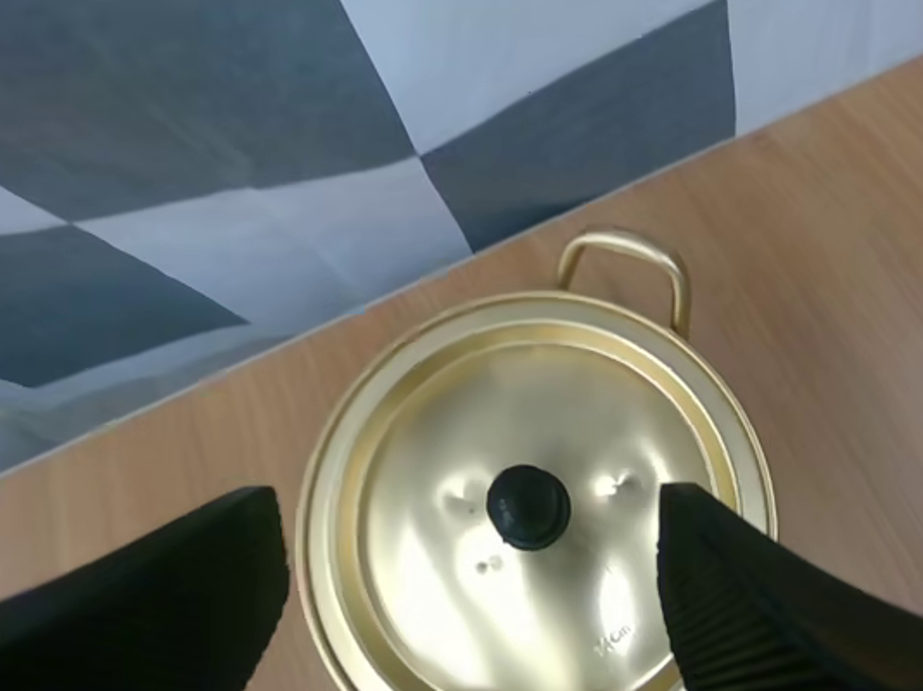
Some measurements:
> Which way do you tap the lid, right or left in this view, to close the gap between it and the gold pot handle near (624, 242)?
Right
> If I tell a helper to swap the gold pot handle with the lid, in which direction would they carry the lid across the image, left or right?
Right
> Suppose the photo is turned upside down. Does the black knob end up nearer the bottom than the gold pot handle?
No
